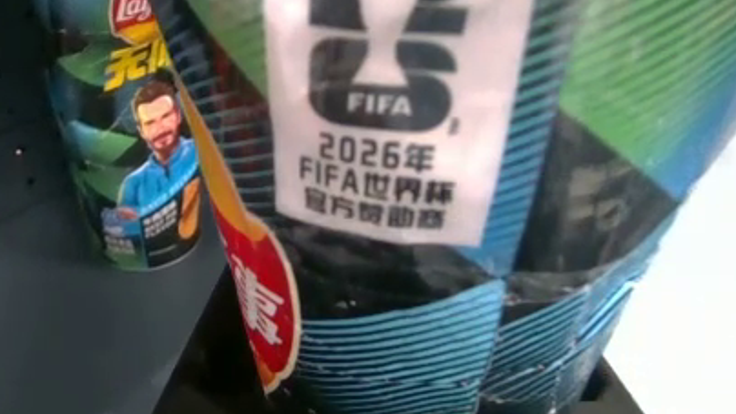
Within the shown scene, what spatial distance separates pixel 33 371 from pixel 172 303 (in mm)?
78

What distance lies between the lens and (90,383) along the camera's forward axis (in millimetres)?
278

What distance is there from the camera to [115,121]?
0.266 metres

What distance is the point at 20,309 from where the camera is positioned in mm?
303

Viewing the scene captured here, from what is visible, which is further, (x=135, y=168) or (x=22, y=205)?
(x=22, y=205)

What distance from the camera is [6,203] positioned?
1.137 feet

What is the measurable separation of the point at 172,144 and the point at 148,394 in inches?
4.87

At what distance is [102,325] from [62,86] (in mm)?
127

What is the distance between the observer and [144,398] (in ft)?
0.913

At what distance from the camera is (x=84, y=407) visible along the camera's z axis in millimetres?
269

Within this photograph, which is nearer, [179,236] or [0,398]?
[0,398]

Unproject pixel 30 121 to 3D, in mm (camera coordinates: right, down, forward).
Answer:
(-198, -50, 340)

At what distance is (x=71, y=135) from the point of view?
0.272 m

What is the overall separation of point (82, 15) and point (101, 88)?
0.108 ft

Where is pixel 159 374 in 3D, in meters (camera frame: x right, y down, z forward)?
(-0.106, 0.085, 0.291)

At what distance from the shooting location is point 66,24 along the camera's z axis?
23.5 cm

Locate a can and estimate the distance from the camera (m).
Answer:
(135, 132), 0.274 m
